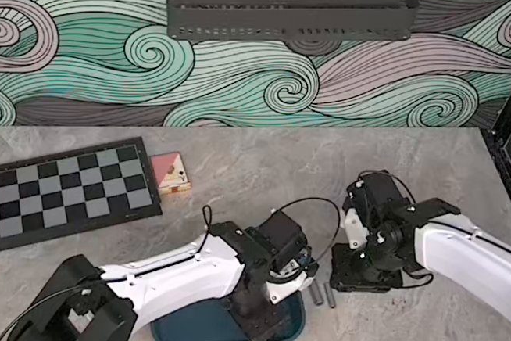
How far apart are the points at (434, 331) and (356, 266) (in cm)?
24.2
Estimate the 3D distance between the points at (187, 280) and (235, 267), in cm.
7.2
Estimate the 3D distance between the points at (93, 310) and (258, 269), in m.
0.212
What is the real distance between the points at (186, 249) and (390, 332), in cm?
48.7
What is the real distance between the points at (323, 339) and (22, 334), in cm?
55.4
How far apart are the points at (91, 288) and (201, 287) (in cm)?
12.9
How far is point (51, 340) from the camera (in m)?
0.530
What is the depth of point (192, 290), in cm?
60.6
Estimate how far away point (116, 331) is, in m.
0.493
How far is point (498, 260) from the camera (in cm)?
56.4
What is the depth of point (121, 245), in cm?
105.8
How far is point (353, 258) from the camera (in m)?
0.827
